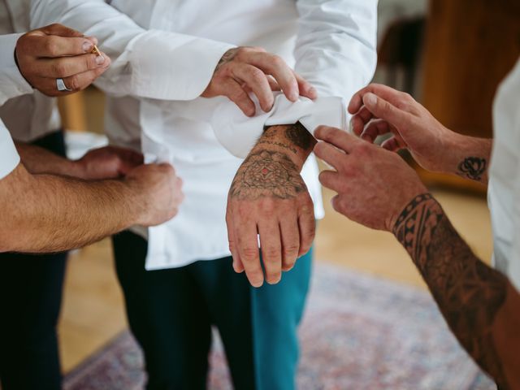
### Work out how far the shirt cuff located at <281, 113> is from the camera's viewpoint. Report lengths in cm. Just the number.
89.6

